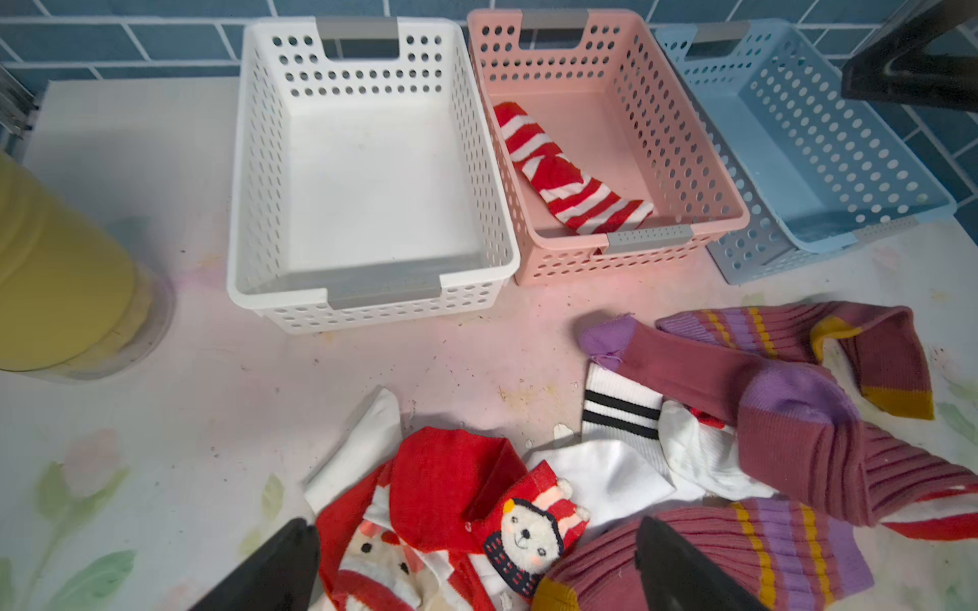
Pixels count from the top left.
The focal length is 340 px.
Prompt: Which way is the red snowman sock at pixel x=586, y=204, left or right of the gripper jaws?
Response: Right.

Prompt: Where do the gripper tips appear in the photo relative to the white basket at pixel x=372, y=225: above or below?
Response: The gripper tips appear below the white basket at pixel x=372, y=225 in the photo.

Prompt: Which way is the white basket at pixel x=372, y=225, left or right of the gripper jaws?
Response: Left.

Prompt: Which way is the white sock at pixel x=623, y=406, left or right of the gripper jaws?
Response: Right.

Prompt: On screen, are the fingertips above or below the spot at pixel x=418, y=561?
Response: In the frame, the fingertips are above the spot at pixel x=418, y=561.

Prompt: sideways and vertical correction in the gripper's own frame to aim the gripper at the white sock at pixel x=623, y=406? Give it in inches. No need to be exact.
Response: Move the gripper 5 in right and 5 in down.

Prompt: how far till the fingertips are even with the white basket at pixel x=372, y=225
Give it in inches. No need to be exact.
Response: Roughly 12 in ahead of the tips.

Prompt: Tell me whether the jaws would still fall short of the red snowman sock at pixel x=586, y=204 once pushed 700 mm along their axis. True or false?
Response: false

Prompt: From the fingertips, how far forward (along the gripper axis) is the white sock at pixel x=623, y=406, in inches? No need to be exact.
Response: Something like 8 in.

